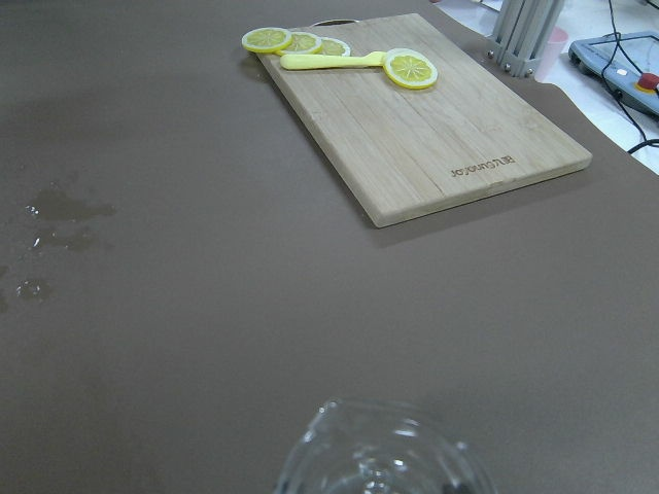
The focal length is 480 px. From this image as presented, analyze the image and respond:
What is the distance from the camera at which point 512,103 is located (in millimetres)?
511

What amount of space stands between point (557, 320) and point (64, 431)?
32.9cm

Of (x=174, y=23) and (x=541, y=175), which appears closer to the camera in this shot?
(x=541, y=175)

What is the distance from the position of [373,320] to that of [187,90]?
13.12 inches

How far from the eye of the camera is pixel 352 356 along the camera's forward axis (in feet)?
1.026

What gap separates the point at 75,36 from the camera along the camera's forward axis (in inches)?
22.21

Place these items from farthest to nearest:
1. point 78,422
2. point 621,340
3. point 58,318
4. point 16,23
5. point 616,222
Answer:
point 16,23
point 616,222
point 621,340
point 58,318
point 78,422

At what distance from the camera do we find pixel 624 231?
417 mm

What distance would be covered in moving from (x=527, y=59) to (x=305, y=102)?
27.6 centimetres

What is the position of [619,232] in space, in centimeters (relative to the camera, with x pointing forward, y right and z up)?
(41.6, 25.2, 1.2)

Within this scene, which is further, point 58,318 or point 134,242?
point 134,242

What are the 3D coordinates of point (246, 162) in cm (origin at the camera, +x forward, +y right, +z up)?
(43.6, -7.7, 7.6)

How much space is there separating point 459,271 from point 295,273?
12.8 cm

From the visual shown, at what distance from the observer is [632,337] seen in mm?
343

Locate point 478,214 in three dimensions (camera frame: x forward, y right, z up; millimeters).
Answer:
(415, 129, 27)

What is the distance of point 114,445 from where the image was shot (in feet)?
0.865

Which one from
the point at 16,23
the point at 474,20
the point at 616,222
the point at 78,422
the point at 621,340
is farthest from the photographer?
the point at 474,20

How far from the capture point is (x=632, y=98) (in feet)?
2.445

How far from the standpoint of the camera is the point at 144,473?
25.5 centimetres

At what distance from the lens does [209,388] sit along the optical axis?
11.44 inches

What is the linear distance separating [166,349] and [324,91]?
313 mm

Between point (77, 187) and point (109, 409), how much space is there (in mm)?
203
